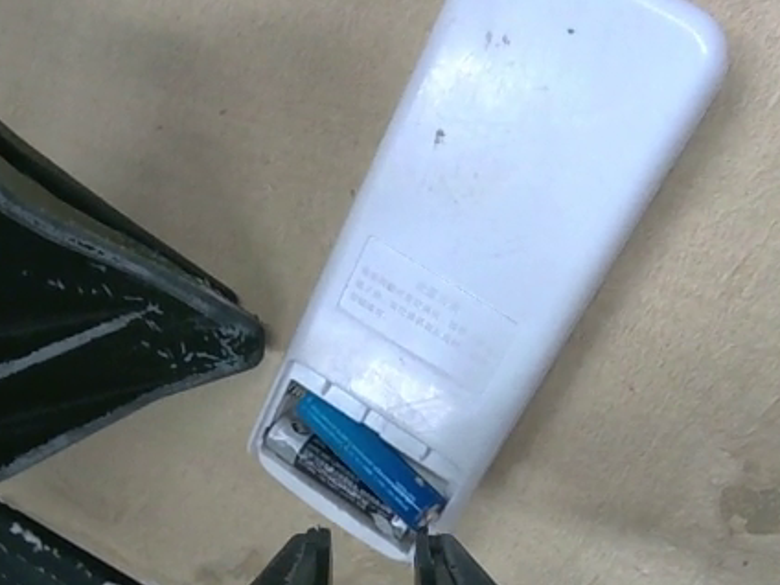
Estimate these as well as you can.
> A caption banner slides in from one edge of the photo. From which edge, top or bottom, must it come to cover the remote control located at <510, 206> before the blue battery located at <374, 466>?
top
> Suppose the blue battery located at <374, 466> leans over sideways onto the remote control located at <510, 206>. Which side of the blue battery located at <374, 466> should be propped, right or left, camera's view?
right
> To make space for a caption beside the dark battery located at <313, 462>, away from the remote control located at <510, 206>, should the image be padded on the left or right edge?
left
